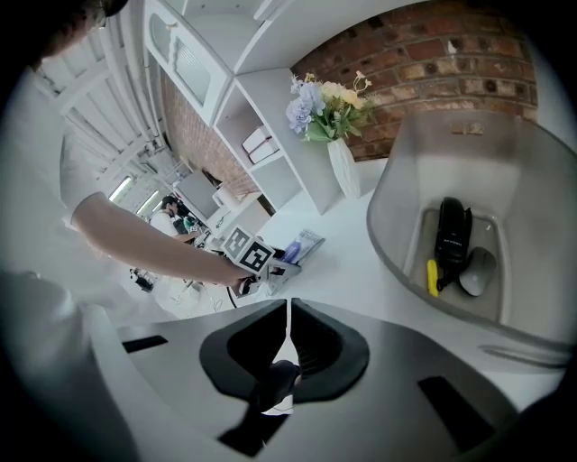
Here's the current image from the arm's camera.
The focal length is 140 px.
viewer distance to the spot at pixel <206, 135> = 1112 mm
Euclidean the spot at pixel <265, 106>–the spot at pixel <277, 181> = 379 mm
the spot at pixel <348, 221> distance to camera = 398 mm
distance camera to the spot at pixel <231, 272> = 273 mm
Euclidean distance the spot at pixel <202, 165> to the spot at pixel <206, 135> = 1047 mm
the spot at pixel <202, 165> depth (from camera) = 1949 mm
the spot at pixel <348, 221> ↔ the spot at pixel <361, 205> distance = 79 mm
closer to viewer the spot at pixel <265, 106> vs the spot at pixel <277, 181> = the spot at pixel <265, 106>
